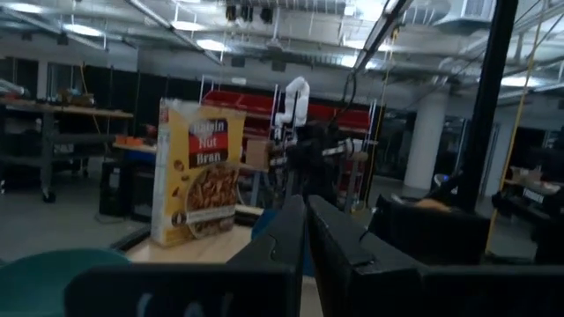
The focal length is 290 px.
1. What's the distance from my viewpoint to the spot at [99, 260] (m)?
0.399
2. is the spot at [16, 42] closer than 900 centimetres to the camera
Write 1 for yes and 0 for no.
1
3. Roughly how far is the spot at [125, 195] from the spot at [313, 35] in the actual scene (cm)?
318.6
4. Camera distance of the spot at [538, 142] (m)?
4.193
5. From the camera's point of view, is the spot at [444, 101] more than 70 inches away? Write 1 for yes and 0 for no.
1
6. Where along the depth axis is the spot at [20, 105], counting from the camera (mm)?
3090
